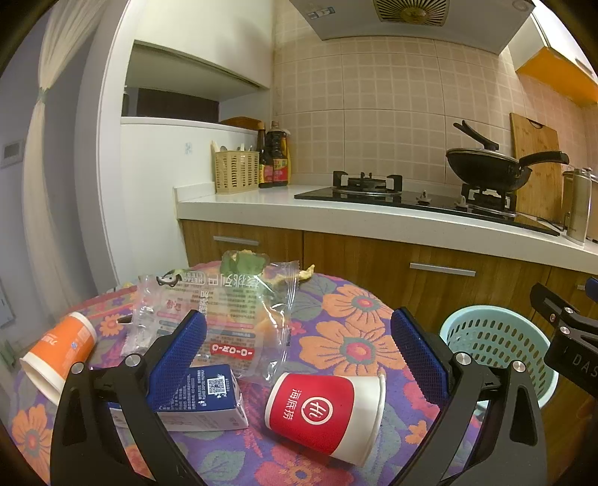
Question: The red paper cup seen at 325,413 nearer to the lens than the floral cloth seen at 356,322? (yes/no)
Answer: yes

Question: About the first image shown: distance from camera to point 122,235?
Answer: 44.3 cm

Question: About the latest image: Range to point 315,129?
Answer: 94.7 cm

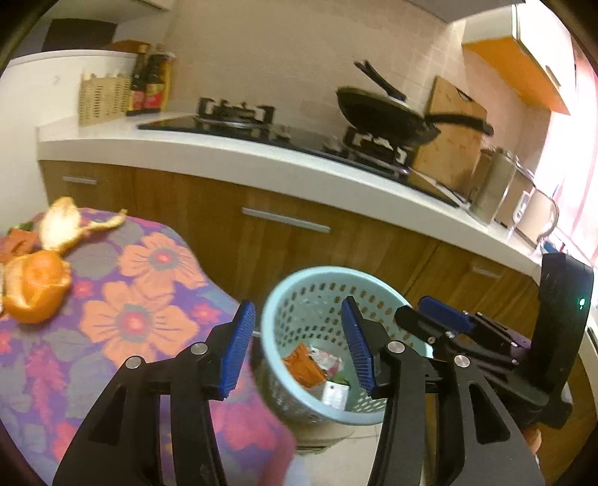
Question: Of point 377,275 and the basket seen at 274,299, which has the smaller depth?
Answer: the basket seen at 274,299

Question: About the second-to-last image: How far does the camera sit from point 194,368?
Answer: 13.8 cm

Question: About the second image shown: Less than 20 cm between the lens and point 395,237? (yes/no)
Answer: no

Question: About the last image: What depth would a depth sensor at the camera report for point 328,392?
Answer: 28.1 cm

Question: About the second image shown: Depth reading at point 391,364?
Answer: 7.1 cm

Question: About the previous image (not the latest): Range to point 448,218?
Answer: 37.3 cm

